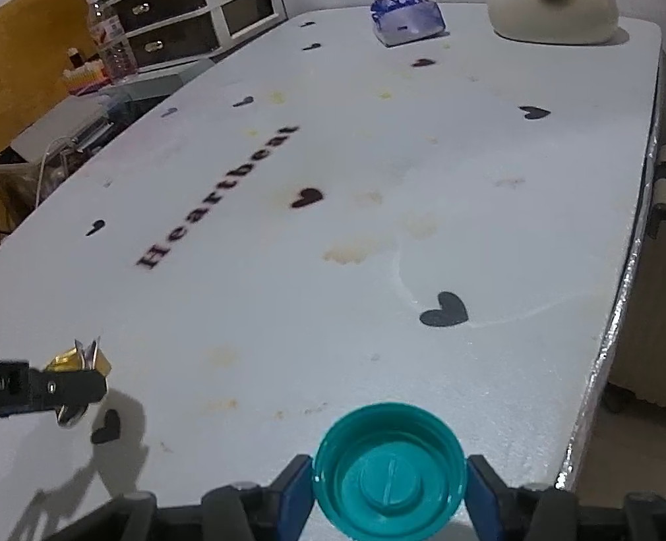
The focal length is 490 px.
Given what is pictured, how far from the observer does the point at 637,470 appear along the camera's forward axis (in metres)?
0.79

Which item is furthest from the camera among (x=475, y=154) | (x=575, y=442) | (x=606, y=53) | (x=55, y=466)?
(x=606, y=53)

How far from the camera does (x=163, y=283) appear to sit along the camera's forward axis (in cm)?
37.7

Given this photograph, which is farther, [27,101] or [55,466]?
[27,101]

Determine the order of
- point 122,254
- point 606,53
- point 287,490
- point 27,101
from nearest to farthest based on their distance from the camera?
point 287,490 < point 122,254 < point 606,53 < point 27,101

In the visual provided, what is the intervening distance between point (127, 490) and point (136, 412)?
0.178ft

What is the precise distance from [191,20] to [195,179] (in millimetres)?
542

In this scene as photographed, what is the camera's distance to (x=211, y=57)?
0.87 metres

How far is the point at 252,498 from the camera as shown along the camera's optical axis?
0.10 metres

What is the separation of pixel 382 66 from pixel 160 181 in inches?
12.01

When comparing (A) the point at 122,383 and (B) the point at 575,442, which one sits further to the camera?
(A) the point at 122,383

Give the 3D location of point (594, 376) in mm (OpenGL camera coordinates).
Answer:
(131, -51, -217)

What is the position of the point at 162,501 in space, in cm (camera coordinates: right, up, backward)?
(-9.7, -12.1, -23.5)

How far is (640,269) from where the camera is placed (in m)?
0.66

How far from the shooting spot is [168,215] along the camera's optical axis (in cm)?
45.5

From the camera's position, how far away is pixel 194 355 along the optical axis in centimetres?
30.9

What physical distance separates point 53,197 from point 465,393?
2.058 ft

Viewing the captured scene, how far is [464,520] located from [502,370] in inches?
3.24

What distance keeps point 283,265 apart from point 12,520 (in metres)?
0.27

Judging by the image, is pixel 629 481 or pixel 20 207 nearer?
pixel 629 481

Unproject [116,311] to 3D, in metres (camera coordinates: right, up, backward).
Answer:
(-0.177, -0.028, -0.371)

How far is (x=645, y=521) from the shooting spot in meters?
0.06

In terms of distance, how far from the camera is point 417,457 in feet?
0.43
